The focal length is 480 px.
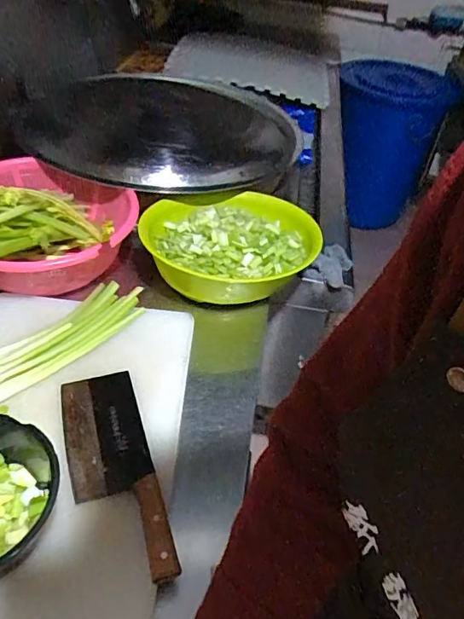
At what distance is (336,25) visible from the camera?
2.060 metres

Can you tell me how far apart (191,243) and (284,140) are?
15.01 inches

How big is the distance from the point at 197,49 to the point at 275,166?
815 mm

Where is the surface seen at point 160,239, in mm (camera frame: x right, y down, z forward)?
(-130, -129, 879)

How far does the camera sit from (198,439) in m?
0.660

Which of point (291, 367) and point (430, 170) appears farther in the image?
point (430, 170)

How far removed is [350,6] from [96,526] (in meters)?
2.346

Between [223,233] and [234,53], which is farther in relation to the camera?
[234,53]

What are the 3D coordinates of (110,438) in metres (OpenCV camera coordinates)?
(-0.155, 0.164, 0.610)

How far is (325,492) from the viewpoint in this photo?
0.359 m

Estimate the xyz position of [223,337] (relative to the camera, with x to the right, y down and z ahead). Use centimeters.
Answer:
(-1.4, 4.7, 81.0)

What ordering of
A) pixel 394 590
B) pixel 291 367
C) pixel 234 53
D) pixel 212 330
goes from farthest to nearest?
pixel 234 53 > pixel 291 367 > pixel 212 330 > pixel 394 590

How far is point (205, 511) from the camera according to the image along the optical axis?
0.653 meters

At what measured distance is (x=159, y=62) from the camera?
6.089 ft

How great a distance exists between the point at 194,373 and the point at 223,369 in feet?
0.172

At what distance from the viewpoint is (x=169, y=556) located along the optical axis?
0.501m

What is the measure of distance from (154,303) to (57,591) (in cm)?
45.4

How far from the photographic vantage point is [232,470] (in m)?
0.664

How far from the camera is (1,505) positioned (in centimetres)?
51.6

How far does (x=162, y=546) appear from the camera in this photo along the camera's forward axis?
1.668ft

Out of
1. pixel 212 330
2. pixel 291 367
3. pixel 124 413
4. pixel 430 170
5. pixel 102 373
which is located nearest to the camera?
pixel 124 413

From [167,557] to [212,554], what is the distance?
16.4 cm

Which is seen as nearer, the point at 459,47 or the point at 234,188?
the point at 234,188
